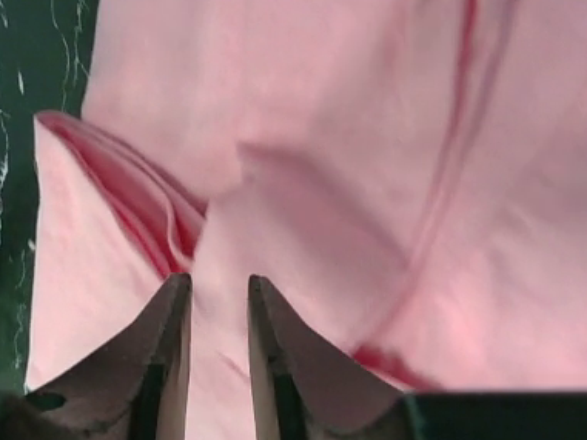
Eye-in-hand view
In this image, the depth of the spot at [304, 122] is roughly 18.8 centimetres.
Looking through the camera, the spot at [282, 223] is about 18.6 centimetres away.
The z-distance from the camera to the spot at [254, 171] is 19.8 centimetres.
